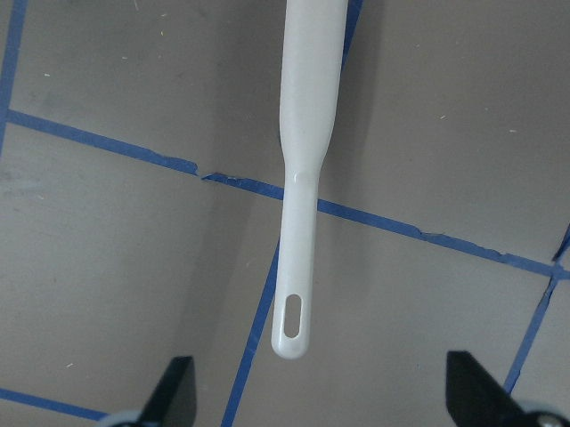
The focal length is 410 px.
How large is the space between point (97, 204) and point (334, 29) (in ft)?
0.732

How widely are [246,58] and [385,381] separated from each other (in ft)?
0.986

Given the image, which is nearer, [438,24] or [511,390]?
[438,24]

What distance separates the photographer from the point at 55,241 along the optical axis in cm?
33.6

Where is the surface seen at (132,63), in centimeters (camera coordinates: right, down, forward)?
(-11.6, -11.4, 31.2)

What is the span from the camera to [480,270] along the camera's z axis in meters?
0.355

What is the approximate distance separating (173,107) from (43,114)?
0.099 meters

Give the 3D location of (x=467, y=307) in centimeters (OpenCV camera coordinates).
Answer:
(15.8, 8.1, 36.2)

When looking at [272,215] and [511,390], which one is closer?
[272,215]

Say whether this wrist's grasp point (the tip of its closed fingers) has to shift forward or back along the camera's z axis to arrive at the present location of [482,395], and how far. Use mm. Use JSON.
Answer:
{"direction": "back", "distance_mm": 42}

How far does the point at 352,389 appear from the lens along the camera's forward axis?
0.373 m

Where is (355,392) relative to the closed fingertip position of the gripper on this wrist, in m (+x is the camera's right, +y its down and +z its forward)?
(0.051, 0.103, 0.213)

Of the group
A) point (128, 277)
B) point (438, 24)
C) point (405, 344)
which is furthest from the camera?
point (405, 344)

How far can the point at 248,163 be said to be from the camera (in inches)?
12.98

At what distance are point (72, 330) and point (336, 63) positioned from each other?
0.303 m

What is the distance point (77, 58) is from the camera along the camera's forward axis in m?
0.309

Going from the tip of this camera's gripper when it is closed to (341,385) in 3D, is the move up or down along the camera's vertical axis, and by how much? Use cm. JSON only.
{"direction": "down", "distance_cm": 9.6}

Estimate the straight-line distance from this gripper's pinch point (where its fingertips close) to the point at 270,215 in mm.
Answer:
189

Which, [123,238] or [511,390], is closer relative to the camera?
[123,238]

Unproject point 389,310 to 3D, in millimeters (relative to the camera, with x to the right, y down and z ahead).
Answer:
(90, 83, 359)

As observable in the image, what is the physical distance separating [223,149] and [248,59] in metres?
0.071

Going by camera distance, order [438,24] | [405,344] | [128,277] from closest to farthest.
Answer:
[438,24], [128,277], [405,344]

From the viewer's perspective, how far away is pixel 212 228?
33.9 cm

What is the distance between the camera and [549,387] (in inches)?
14.99

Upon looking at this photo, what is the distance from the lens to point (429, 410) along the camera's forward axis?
0.381m

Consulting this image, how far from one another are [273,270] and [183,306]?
8.3 centimetres

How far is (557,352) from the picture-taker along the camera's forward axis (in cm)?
37.4
